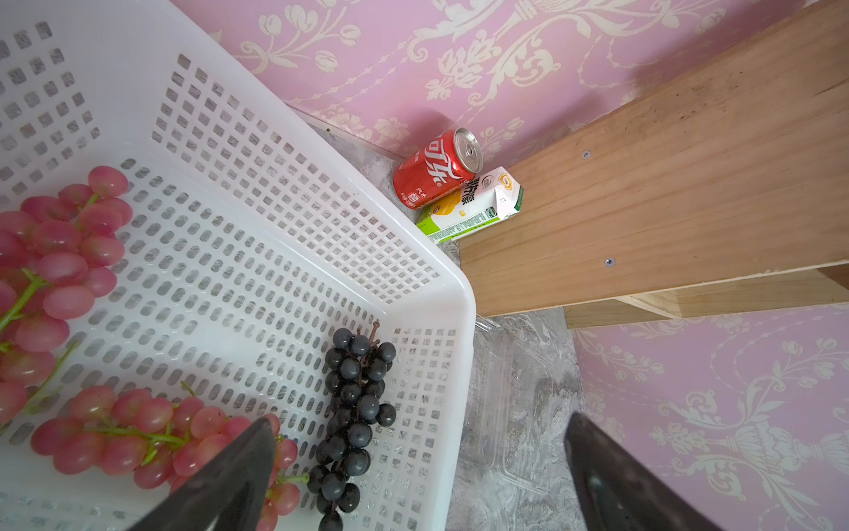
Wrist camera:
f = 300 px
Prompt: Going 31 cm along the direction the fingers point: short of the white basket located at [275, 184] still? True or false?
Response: false

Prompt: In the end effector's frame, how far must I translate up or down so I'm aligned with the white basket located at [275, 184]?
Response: up: 2.9 cm

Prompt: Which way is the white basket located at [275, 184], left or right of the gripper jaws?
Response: left

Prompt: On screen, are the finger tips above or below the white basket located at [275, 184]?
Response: below

